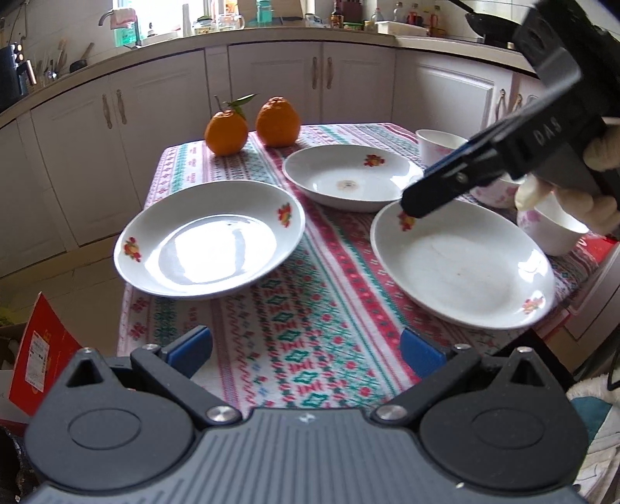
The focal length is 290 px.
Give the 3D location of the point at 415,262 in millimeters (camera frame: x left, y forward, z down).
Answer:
(-101, 257, 2)

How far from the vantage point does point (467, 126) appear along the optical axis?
2.838 feet

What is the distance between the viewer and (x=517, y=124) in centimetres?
8.4

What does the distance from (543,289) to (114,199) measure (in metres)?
1.33

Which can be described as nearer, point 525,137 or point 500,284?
point 525,137

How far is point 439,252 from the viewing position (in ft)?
0.87

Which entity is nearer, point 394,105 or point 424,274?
point 424,274

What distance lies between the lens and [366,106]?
1.19m

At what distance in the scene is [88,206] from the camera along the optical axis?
96.2 cm

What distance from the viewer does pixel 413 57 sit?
96.4 centimetres

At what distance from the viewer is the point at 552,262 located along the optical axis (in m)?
0.26

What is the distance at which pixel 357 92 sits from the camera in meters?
1.13

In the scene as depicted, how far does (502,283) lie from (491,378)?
195 millimetres

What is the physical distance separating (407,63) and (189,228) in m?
1.25

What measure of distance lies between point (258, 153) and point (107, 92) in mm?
816

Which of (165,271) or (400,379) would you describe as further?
(165,271)

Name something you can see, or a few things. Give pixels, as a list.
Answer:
- red carton [37,349]

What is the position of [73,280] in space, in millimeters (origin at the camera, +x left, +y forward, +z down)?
(1095, 1025, 92)
